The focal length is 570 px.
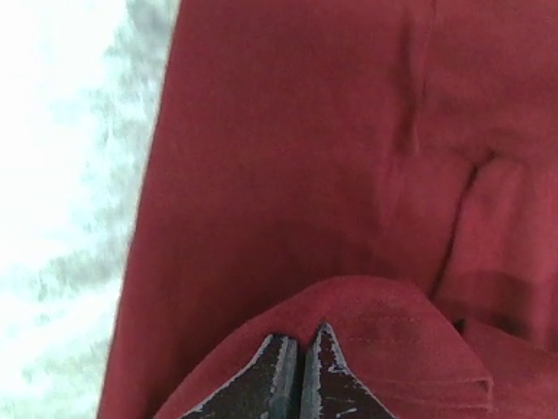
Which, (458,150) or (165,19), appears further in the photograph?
(458,150)

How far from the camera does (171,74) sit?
19.1 centimetres

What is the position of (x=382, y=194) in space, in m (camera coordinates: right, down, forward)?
(0.042, -0.006, 0.227)

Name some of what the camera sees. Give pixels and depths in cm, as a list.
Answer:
- cloth [418, 133]: 22.2 cm

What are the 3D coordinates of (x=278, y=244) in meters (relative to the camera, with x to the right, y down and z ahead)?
(0.000, 0.014, 0.220)

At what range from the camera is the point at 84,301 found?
0.204m

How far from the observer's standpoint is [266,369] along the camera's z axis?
104 mm

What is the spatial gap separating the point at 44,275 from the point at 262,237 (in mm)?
76

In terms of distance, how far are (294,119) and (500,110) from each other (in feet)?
0.267

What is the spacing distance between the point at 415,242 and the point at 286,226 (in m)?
0.061

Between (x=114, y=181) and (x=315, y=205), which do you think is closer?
(x=114, y=181)

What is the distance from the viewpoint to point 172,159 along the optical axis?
7.78 inches

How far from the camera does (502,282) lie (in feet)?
0.859

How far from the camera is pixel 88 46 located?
183 millimetres

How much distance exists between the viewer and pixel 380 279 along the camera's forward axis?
8.95 inches

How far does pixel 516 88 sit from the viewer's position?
0.212 meters

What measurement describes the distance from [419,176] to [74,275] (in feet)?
0.450

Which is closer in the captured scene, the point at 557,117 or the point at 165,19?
the point at 165,19
